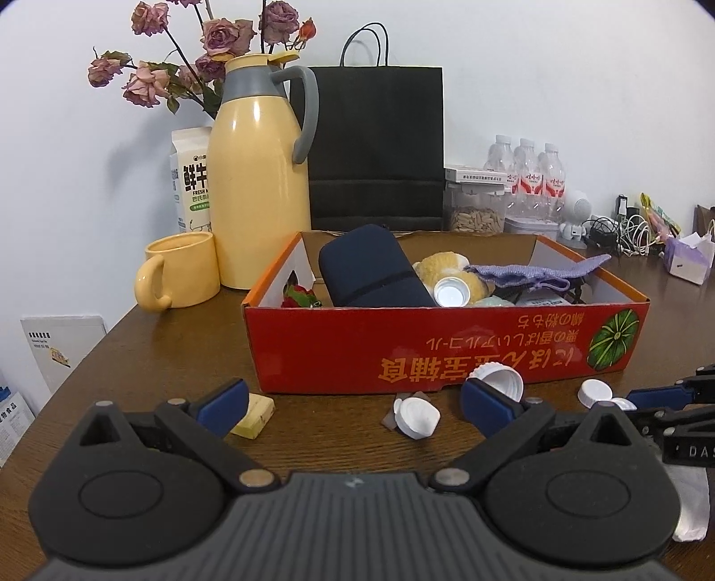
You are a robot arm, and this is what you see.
Work out how far the yellow thermos @ (259, 179) is from the camera's viewpoint. No need to be exact. 15 in
Let me know the depth of the red cardboard box @ (447, 340). No need to be exact. 8 in
Quick one: depth of the black paper bag @ (376, 143)? No need to be exact. 20 in
Would the navy pouch @ (376, 273) be more than 4.4 in from the camera in this shot? yep
distance from camera to the small white lid @ (418, 418)? No need to be exact. 8 in
How far is the spot at (368, 377) from me, looking through this camera? No need to be exact. 9 in
From this vantage point, how far off is the spot at (143, 279)? No need to be exact. 12 in
Distance, the small white lid @ (418, 418) to the yellow thermos @ (259, 179)? No need to be exact. 13 in
